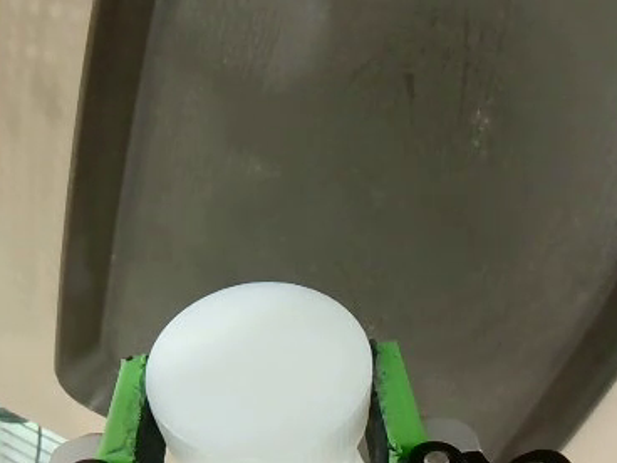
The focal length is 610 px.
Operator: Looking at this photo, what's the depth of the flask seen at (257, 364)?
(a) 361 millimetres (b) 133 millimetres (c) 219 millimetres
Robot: b
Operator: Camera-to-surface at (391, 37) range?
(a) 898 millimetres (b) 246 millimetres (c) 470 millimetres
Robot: b
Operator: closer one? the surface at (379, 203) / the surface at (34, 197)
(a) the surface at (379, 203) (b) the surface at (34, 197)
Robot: a
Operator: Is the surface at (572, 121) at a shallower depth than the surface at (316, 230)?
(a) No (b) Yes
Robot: b
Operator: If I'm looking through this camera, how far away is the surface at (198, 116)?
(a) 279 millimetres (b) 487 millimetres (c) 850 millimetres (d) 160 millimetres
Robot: a
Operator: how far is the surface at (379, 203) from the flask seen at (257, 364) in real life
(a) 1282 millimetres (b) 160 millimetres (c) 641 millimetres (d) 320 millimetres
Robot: b
